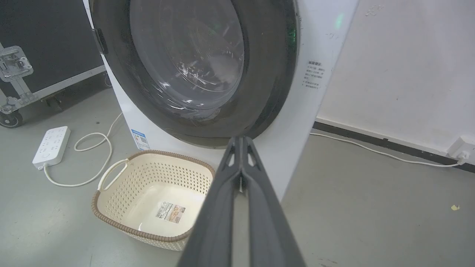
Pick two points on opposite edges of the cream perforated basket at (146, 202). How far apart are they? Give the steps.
Actual size ≈ 25.7 cm
Edge pixels: (132, 236), (168, 152)
Apparent size = √((168 - 132)² + (236 - 152)²) = 91 px
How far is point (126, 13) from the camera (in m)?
0.398
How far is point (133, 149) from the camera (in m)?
0.797
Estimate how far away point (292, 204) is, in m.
0.633
